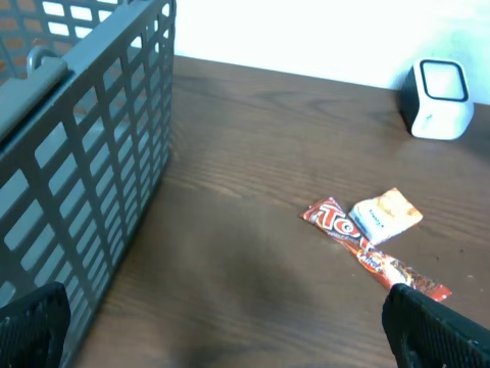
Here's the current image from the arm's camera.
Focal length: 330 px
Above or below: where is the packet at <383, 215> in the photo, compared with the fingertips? In the photo, the packet at <383, 215> is above the fingertips.
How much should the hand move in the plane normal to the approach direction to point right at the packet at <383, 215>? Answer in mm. Shift 196 millimetres to the right and 140 millimetres down.
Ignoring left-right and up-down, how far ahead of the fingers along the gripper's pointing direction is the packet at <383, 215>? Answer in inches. Around 10.9 inches to go.
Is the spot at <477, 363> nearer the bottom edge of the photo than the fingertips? Yes.
